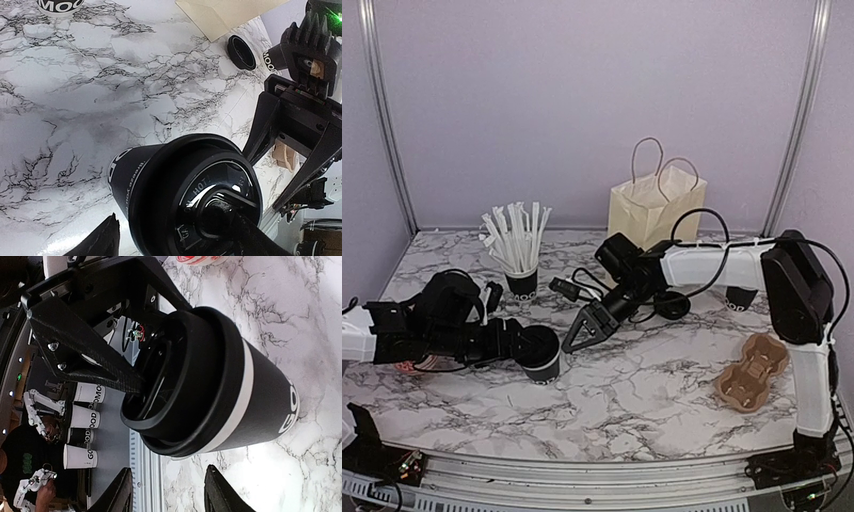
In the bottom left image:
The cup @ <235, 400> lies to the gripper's right.
